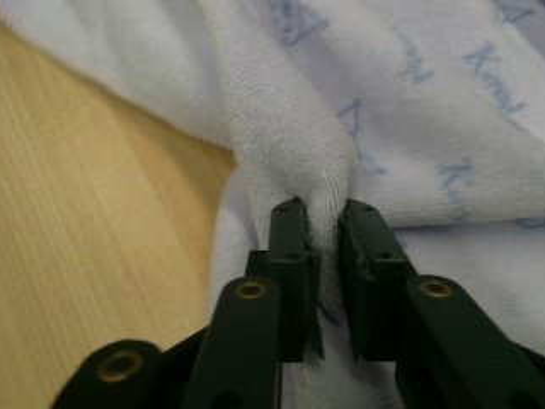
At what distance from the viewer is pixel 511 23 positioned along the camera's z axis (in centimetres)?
16.3

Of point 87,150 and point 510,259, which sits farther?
point 87,150

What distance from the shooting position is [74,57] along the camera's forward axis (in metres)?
0.158

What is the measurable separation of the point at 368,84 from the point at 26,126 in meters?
0.136

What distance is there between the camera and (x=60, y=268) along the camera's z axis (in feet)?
0.450

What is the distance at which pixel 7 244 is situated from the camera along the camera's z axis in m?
0.141

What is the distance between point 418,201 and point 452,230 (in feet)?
0.062

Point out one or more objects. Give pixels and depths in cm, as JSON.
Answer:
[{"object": "towel", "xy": [441, 128], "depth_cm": 12.3}]

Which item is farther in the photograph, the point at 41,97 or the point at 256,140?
the point at 41,97

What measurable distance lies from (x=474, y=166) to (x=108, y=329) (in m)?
0.134

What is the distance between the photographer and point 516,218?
12.4 cm

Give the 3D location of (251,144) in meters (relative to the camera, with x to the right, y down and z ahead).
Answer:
(-0.006, -0.018, 0.110)

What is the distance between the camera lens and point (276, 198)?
0.113 m

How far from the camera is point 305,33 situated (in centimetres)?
14.7

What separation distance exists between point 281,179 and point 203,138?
0.046 m

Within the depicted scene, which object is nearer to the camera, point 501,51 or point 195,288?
point 195,288

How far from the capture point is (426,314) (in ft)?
0.198

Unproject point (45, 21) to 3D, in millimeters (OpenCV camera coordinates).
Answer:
(-98, -79, 164)
